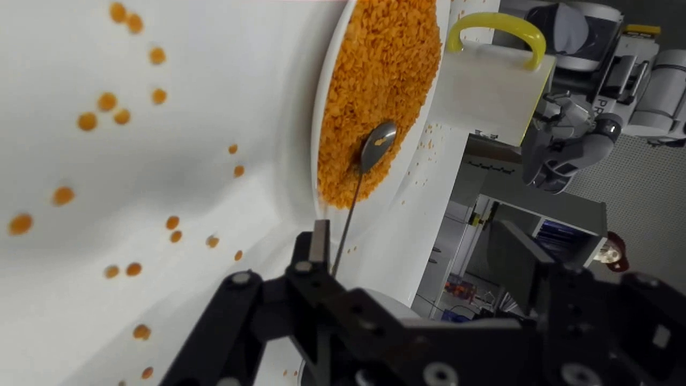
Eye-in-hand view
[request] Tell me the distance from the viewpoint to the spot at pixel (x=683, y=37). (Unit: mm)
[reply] approximately 1831 millimetres
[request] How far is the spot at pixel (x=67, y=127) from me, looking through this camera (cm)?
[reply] approximately 8.4 centimetres
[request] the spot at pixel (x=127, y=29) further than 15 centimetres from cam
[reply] no
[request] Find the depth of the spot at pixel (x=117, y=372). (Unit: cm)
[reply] approximately 12.3 centimetres
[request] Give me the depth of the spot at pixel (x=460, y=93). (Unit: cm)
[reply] approximately 32.0 centimetres
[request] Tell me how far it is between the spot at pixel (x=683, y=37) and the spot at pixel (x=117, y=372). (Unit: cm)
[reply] approximately 261.7 centimetres
